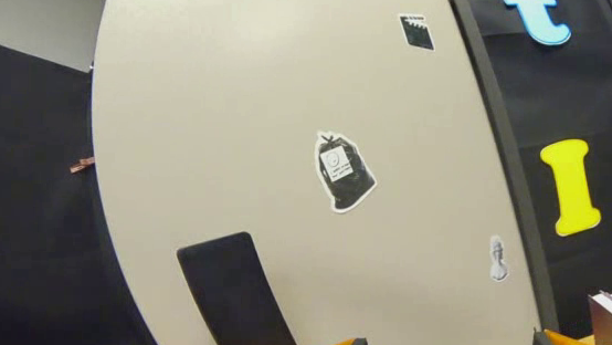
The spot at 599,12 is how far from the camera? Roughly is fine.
65 centimeters
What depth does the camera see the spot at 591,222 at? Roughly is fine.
63 centimeters
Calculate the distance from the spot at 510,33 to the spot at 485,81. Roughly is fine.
64 centimeters
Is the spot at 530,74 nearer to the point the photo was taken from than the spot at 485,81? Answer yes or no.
no
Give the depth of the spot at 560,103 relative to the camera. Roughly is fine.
67 centimeters
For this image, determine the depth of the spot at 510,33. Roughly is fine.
72 centimeters
